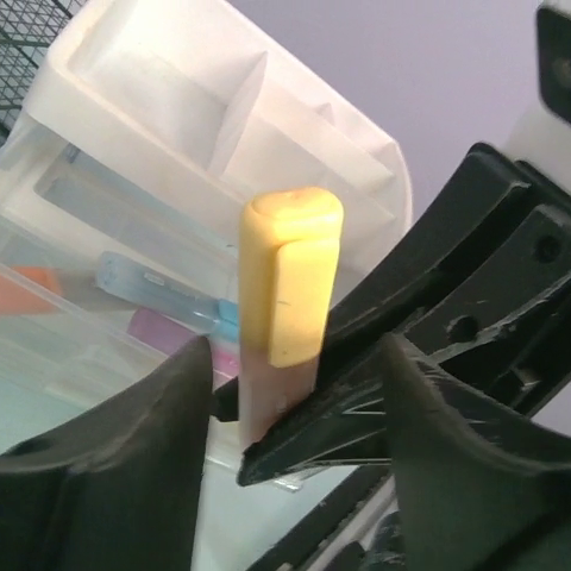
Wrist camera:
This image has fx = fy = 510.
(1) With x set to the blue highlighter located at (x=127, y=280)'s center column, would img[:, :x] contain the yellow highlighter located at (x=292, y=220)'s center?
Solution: no
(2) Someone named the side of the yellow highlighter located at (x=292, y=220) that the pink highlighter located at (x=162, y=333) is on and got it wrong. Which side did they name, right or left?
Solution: right
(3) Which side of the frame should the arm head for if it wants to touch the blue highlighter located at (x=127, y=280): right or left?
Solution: left
